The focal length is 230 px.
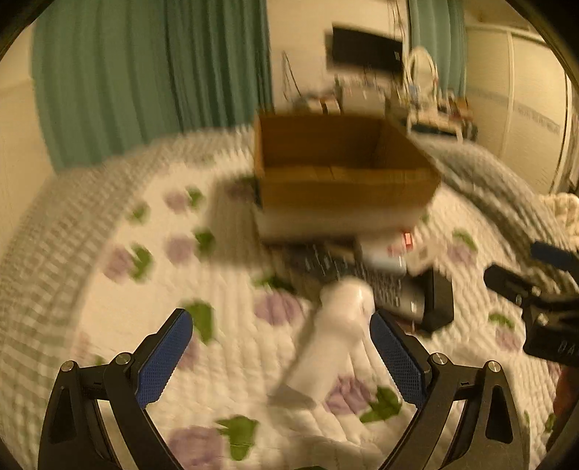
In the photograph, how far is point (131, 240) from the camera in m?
0.223

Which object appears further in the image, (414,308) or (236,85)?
(236,85)

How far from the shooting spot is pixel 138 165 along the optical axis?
1.335ft

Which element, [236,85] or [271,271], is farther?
[236,85]

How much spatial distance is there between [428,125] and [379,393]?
263.2cm

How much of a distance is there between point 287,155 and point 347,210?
19.5 centimetres

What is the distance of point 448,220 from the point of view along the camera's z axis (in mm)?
297

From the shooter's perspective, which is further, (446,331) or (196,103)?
(196,103)

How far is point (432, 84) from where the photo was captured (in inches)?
64.42

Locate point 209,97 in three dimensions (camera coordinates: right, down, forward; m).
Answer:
(-0.750, -1.345, 1.797)

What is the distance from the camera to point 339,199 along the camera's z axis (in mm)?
218

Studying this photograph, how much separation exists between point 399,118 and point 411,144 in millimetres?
1957

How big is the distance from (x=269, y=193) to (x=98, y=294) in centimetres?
20.3

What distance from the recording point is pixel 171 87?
5.201ft

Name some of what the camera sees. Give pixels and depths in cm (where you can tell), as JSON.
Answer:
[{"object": "black block", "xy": [439, 301], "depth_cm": 18.4}, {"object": "black remote", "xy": [348, 268], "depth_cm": 22.1}, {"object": "wardrobe", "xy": [527, 107]}, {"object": "open cardboard box", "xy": [344, 180], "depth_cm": 20.2}]

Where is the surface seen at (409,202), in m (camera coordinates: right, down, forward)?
(0.135, -0.038, 0.229)

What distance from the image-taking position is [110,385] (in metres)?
0.042

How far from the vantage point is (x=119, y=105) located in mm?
872
